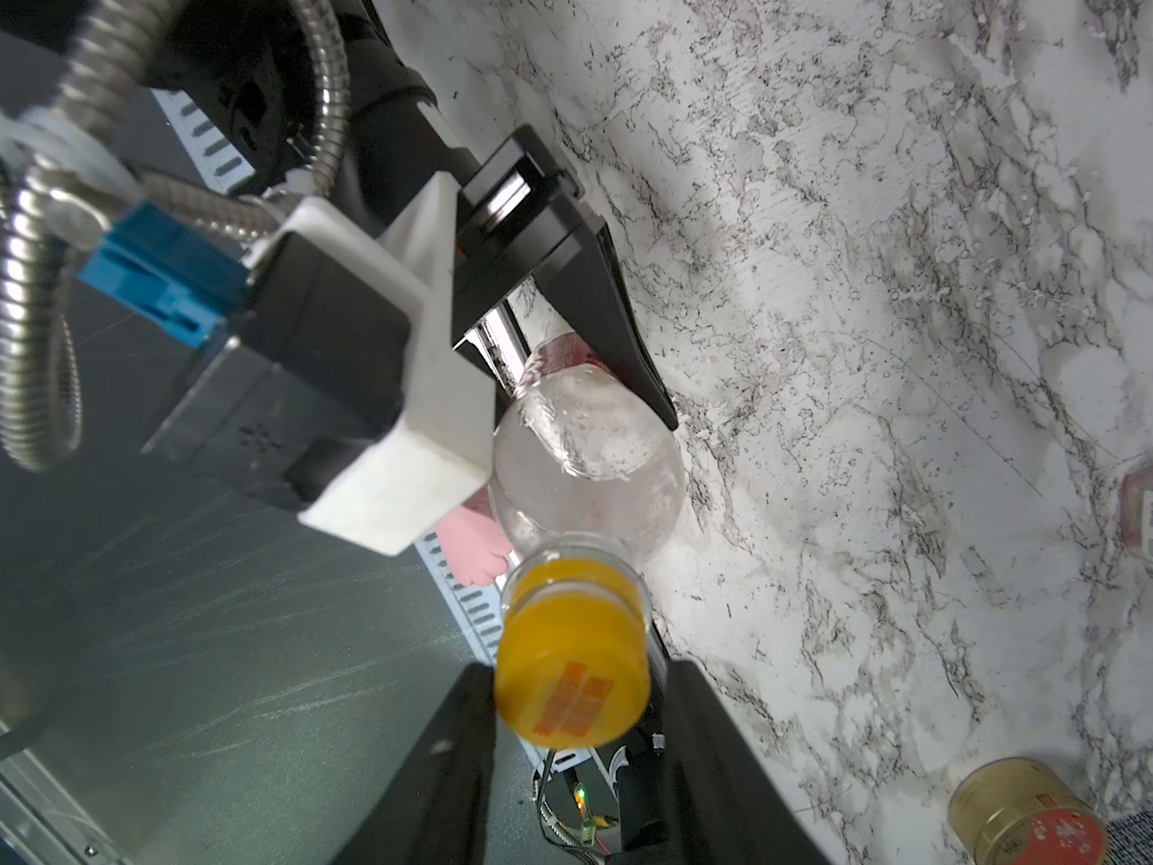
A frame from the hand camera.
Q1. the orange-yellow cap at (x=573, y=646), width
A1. Probably around 2.5 centimetres.

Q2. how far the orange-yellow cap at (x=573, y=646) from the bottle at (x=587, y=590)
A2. Best guess: 1.0 centimetres.

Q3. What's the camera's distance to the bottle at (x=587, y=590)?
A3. Depth: 8.6 centimetres.

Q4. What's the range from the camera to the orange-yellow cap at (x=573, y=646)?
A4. I'd estimate 7.9 centimetres.

